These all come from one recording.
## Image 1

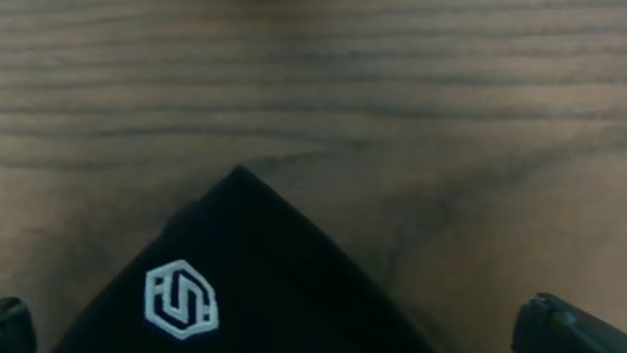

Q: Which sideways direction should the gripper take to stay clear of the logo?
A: right
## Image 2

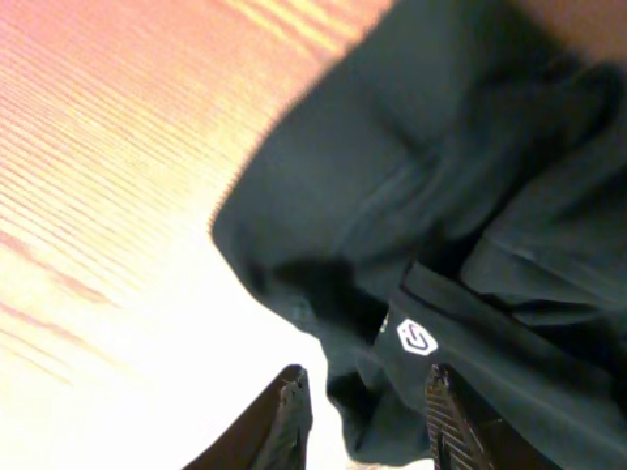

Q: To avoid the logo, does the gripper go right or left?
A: left
